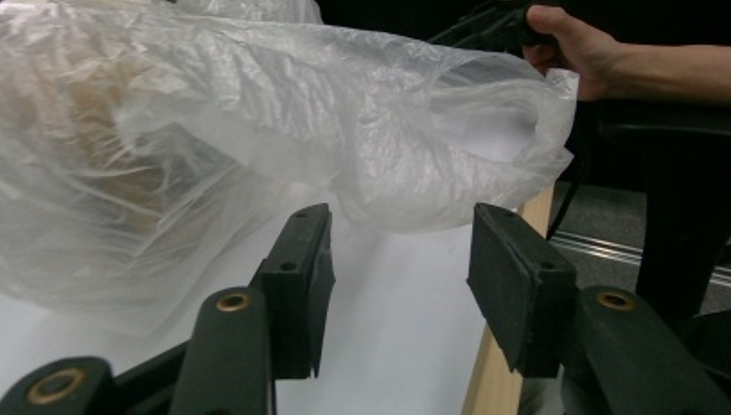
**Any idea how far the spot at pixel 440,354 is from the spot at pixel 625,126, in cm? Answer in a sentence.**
I'd say 29.6 centimeters.

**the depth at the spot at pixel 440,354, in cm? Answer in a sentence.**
The spot at pixel 440,354 sits about 22.0 centimeters away.

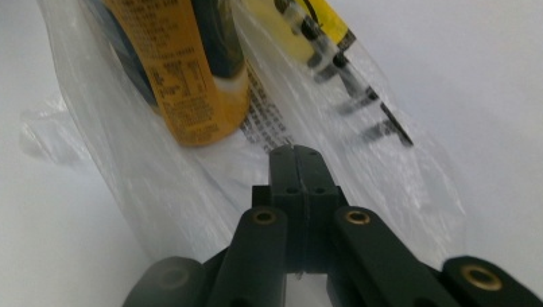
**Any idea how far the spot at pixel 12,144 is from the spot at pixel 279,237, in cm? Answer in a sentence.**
I'd say 18.1 centimeters.

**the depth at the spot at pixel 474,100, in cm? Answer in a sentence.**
The spot at pixel 474,100 sits about 18.4 centimeters away.

